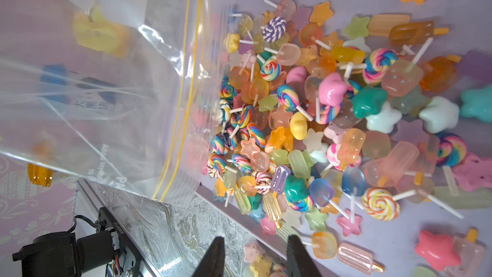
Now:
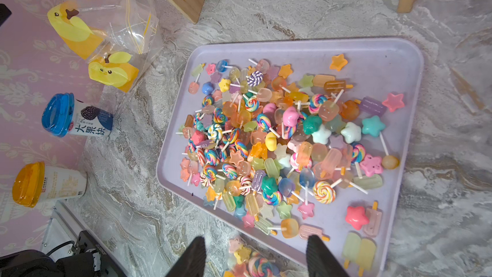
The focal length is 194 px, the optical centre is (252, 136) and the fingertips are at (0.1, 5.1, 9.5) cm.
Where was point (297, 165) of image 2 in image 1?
[338, 161]
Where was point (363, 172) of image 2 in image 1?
[460, 184]
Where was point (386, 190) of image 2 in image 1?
out of view
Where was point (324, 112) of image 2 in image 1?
[392, 81]
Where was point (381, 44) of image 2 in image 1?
out of view
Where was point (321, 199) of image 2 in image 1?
[375, 213]
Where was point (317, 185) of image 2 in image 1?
[370, 194]
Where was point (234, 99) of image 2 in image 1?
[245, 62]
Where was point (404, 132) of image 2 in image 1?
out of view
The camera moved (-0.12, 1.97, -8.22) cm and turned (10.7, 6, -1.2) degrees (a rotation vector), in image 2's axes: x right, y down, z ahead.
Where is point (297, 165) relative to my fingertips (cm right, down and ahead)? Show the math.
Same point in image 1: (338, 161)
Lens distortion: small
Without the rotation = (338, 161) rotated by (-10.7, -6, 1.2) degrees = (317, 199)
Disparity in y = 199 - 165 = 34 px
Pixels from centre = 199 - 136 = 63 px
Depth = (focal length * move down - pixels from centre * move ahead) / disparity = (194 * 1.97 - 63 * (-8.22)) / 34 = (382.18 - (-517.86)) / 34 = 900.04 / 34 = 26.5 cm
Right of the camera ≈ 6.1 cm
Down from the camera ≈ 3.7 cm
Offset = (right, down, depth) - fingertips = (6.1, 3.7, 26.5) - (0.1, 5.1, 9.5) = (6.0, -1.4, 17.0) cm
Would the fingertips close on that exact spot? no
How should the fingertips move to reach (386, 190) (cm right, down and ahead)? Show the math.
Same point in image 1: out of view, so can't triangulate
Estimated depth ≈ 21.2 cm
Right of the camera ≈ 14.5 cm
Down from the camera ≈ 5.5 cm
Offset = (right, down, depth) - fingertips = (14.5, 5.5, 21.2) - (0.1, 5.1, 9.5) = (14.4, 0.4, 11.7) cm
Would the fingertips close on that exact spot? no
